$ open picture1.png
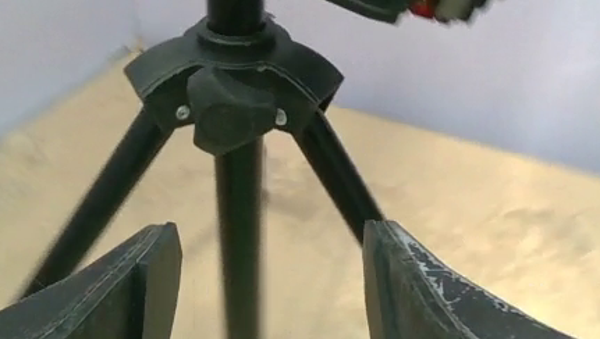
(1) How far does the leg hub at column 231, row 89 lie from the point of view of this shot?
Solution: 18.2 cm
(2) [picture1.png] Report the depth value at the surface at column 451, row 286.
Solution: 10.1 cm
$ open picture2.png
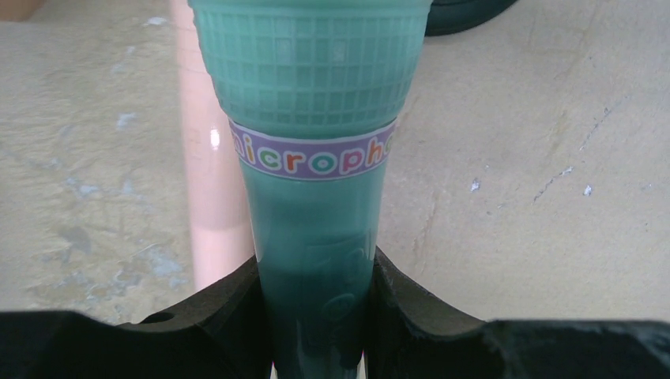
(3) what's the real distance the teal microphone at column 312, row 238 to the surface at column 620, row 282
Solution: 26.6 cm
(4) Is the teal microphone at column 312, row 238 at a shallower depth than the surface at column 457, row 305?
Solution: Yep
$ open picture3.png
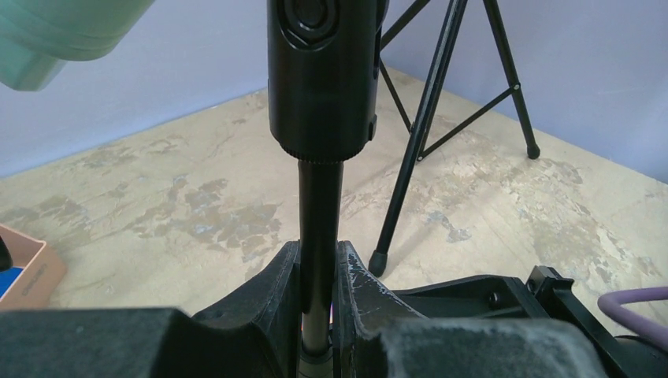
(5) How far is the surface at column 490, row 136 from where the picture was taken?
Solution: 59.3 cm
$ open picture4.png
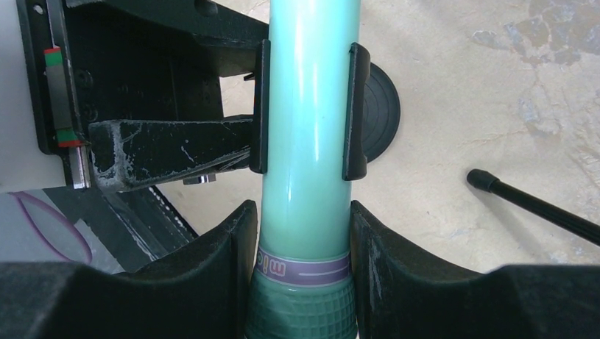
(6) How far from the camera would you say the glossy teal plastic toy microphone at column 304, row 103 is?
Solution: 10.4 cm
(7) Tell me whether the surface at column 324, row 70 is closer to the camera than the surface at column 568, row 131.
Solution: Yep
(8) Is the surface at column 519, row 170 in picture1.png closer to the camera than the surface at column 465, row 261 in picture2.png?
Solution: Nope
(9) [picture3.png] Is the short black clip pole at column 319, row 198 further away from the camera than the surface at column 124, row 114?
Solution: Nope
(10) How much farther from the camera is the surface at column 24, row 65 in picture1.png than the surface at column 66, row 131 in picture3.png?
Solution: 13.2 cm
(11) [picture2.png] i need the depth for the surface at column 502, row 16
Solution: 16.0 cm
